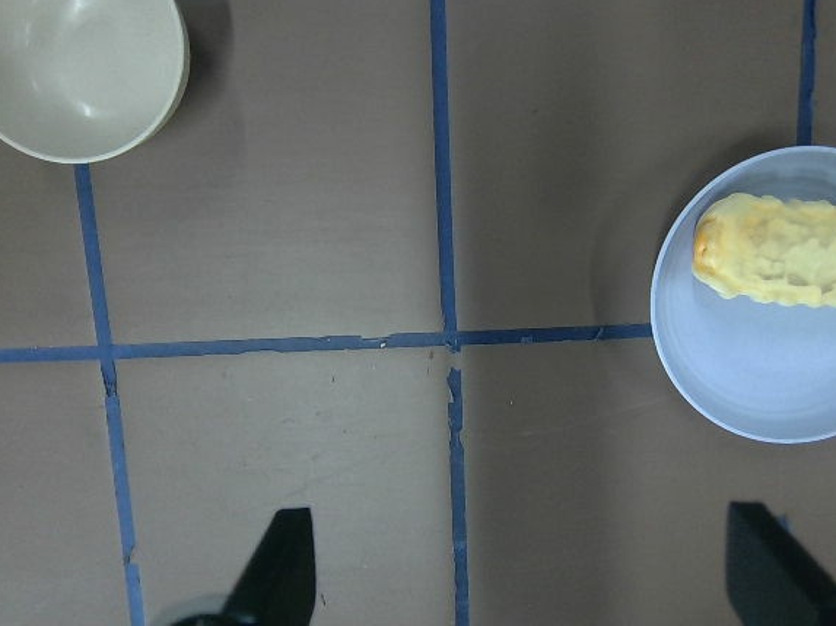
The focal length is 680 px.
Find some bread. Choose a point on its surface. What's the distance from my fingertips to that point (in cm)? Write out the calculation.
Where the fingertips would meet: at (514, 521), depth ≈ 16.0 cm
Bread: at (794, 253), depth ≈ 42.0 cm
Forward = object depth - fingertip depth = 42.0 - 16.0 = 26.0 cm
Right of the fingertips ≈ 19.4 cm
Down from the fingertips ≈ -7.3 cm
Straight-line distance = sqrt(forward^2 + right^2 + down^2) = sqrt(26.0^2 + 19.4^2 + (-7.3)^2) = 33.3 cm
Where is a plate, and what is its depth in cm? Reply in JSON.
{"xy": [781, 374], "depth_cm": 47.8}
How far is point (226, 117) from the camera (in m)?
0.45
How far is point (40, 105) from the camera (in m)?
0.42
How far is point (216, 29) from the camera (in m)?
0.44
